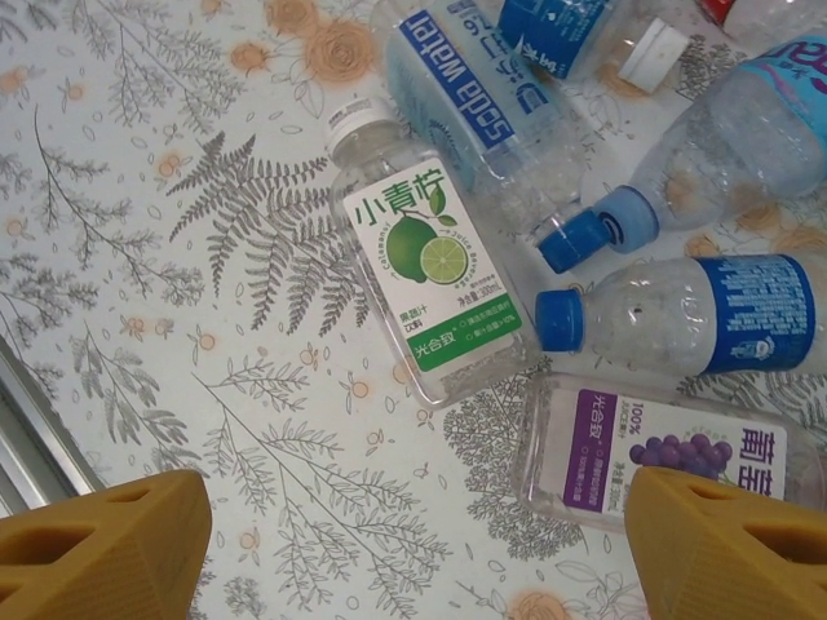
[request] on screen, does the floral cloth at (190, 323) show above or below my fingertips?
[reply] Above
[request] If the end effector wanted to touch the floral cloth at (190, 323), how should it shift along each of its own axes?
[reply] Left by 0.125 m / down by 0.060 m / forward by 0.180 m
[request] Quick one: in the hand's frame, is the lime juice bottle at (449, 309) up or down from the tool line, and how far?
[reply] Down by 0.033 m
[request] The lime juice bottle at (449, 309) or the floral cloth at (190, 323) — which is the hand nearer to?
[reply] The lime juice bottle
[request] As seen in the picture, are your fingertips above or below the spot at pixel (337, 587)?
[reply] Above
